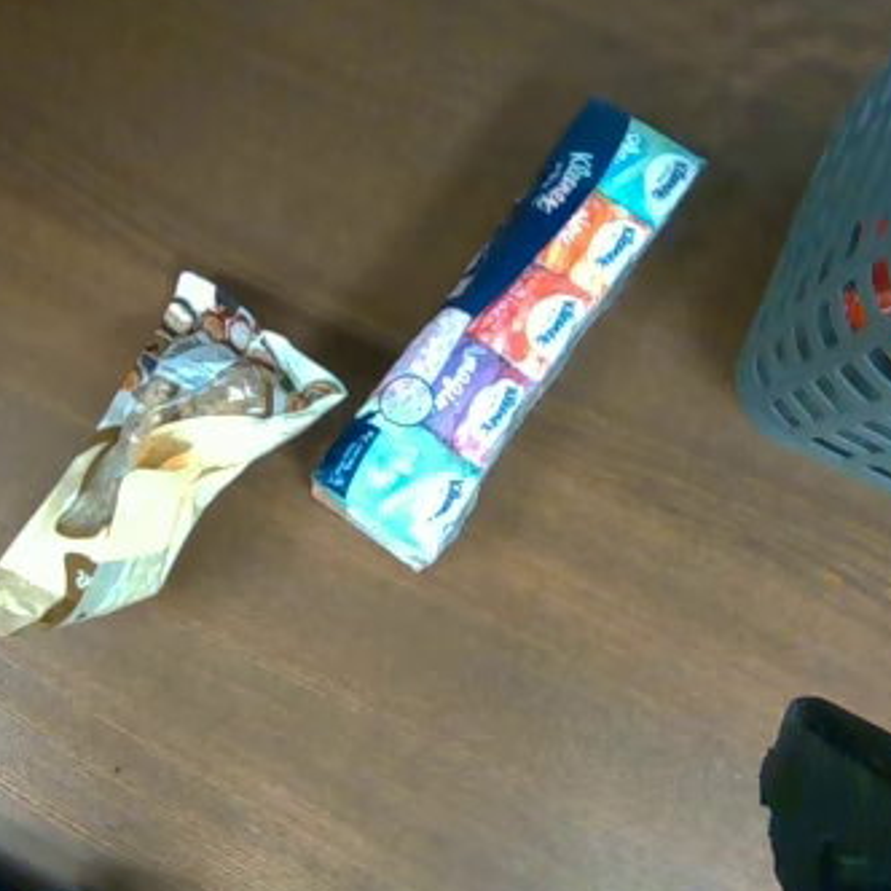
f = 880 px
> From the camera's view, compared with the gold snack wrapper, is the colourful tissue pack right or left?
right
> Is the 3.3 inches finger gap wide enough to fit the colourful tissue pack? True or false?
true
